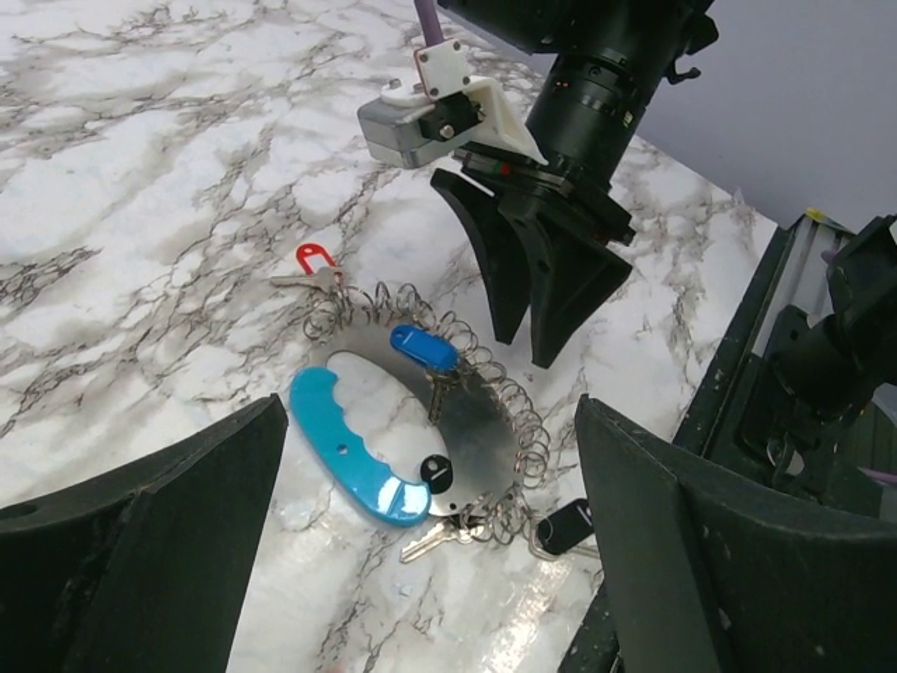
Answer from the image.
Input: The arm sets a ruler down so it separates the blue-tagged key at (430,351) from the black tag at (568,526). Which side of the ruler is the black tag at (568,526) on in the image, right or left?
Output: Right.
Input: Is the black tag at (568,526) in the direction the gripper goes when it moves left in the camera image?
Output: No.
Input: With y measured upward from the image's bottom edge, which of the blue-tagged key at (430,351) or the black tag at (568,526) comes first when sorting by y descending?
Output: The blue-tagged key.
